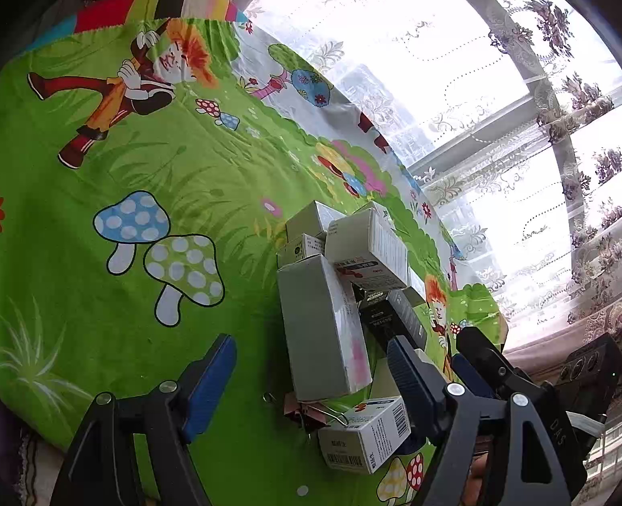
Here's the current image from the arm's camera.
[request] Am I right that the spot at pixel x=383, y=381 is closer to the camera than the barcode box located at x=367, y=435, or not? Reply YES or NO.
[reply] NO.
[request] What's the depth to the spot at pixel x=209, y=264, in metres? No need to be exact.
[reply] 0.16 metres.
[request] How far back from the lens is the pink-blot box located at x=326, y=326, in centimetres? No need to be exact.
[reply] 14 centimetres.
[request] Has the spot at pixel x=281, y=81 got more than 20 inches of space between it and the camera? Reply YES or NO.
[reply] NO.
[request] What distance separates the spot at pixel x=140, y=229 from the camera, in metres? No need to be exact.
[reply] 0.13 metres.
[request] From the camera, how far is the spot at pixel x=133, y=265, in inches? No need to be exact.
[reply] 5 inches.
